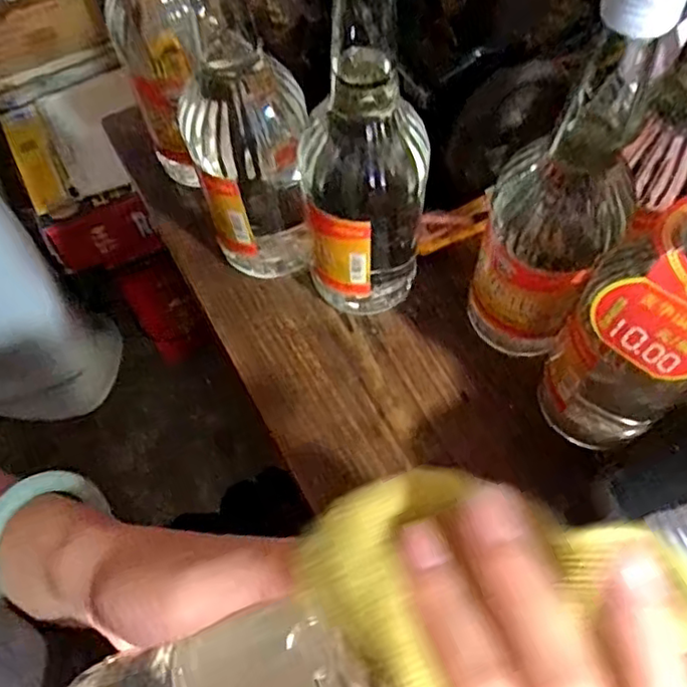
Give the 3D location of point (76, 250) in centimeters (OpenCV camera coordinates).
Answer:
(-40.5, -14.0, 99.6)

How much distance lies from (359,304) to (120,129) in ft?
0.868

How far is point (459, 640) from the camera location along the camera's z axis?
0.167m

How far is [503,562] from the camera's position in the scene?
169mm

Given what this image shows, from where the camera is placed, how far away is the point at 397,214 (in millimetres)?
403

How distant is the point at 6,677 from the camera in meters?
0.260

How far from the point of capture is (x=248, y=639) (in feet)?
0.933

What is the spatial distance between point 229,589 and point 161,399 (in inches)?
45.13

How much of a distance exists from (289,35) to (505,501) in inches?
14.92

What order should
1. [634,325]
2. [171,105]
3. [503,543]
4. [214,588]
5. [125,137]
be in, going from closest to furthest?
[503,543] → [214,588] → [634,325] → [171,105] → [125,137]

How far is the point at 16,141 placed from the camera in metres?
1.018

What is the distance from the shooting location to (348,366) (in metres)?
0.439

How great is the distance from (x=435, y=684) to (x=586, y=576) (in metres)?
0.048

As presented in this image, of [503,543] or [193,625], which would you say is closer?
[503,543]

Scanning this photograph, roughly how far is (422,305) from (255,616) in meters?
0.245

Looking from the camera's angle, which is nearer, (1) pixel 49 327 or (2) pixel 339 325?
(2) pixel 339 325

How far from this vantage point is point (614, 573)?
157 millimetres

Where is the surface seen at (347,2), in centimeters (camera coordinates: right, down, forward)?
(0.2, -15.3, 29.4)

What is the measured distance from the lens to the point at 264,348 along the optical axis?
444 millimetres

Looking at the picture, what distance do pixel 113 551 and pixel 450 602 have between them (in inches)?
5.74

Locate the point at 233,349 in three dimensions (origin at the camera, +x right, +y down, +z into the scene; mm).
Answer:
(-75, 4, 442)

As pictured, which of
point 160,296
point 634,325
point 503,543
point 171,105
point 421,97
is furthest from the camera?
point 160,296

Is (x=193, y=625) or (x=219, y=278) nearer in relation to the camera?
(x=193, y=625)
